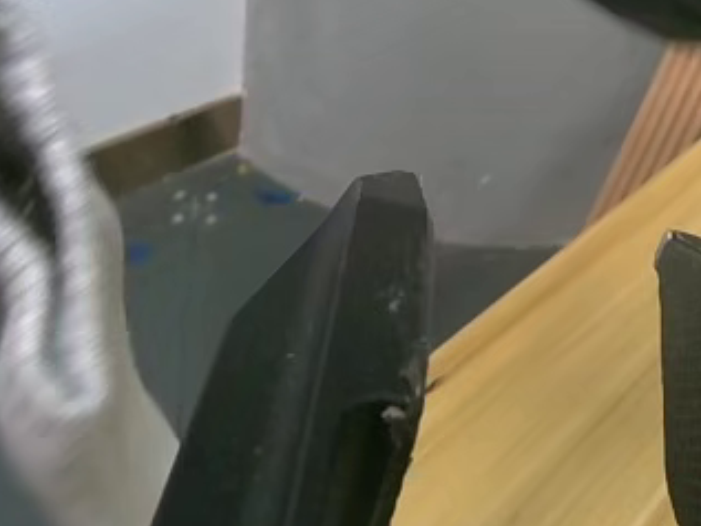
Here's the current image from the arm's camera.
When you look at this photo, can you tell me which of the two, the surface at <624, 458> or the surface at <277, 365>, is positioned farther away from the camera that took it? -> the surface at <624, 458>
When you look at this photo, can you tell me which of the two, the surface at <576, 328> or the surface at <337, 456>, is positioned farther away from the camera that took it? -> the surface at <576, 328>
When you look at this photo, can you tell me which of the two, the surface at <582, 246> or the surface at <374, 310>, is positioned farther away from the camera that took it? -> the surface at <582, 246>
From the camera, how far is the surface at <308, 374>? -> 6.7 cm
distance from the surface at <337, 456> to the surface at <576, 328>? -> 32.7 cm
